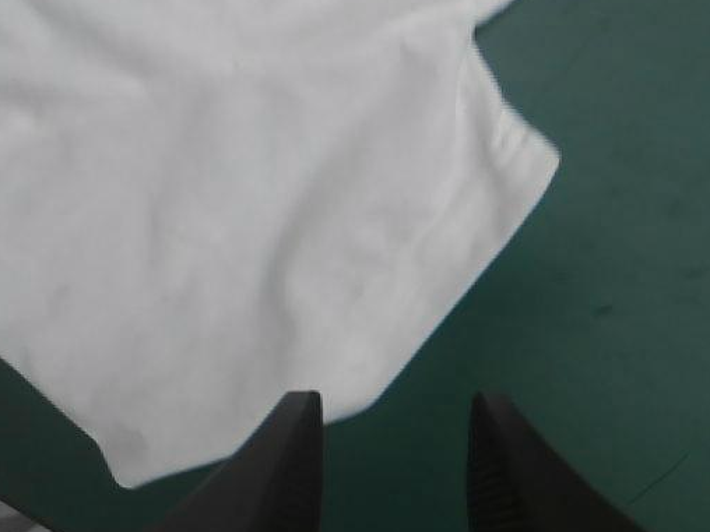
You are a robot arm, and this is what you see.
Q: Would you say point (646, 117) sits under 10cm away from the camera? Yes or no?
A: No.
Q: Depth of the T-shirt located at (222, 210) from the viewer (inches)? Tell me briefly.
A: The depth of the T-shirt located at (222, 210) is 9.7in.
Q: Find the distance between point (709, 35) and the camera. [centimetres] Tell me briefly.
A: The distance from the camera to point (709, 35) is 22.1cm.
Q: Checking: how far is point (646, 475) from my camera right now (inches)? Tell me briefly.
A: The depth of point (646, 475) is 9.3in.
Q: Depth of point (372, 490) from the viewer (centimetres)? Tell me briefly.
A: Measured from the camera, point (372, 490) is 24.9cm away.
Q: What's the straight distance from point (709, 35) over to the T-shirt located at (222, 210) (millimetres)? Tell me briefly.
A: From point (709, 35) to the T-shirt located at (222, 210) it is 173mm.
